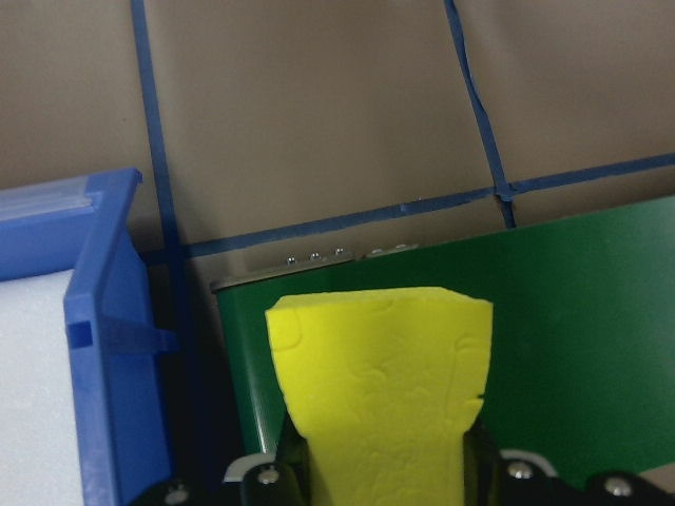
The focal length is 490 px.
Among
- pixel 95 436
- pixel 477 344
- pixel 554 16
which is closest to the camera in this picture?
pixel 477 344

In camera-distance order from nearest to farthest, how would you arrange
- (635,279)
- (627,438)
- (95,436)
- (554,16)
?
(95,436) < (627,438) < (635,279) < (554,16)

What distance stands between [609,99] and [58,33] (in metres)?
0.431

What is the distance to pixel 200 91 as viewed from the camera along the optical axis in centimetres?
36.5

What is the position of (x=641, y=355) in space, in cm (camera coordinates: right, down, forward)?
(17.0, 5.8, 27.6)

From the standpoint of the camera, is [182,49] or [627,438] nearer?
[627,438]

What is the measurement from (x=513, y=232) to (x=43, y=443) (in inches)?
11.63

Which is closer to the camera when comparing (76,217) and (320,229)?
(76,217)

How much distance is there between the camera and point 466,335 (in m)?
0.134

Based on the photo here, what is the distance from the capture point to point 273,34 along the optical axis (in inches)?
14.97

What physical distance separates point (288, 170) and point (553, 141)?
0.675ft

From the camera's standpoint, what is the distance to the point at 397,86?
378mm

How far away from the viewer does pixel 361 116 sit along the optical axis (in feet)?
1.216

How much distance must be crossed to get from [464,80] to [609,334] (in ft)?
0.717

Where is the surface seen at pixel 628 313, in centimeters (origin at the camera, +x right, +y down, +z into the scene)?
(16.5, 3.5, 28.1)

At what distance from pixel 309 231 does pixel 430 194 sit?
0.094 m

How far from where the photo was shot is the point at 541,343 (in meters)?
0.273

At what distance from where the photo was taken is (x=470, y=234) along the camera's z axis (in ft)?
1.172

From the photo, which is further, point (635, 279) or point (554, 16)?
point (554, 16)

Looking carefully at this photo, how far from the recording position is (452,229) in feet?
1.171

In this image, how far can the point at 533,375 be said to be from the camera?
0.880ft

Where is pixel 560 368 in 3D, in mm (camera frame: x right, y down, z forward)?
(121, 64, 270)

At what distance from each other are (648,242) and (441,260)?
0.416 feet
